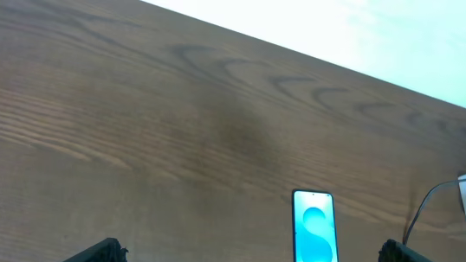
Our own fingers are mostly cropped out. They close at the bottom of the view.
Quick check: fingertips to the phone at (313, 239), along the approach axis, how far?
approximately 28.2 cm
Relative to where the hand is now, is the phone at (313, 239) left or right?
right
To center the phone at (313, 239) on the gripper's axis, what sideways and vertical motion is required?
right 9.7 cm, down 25.3 cm
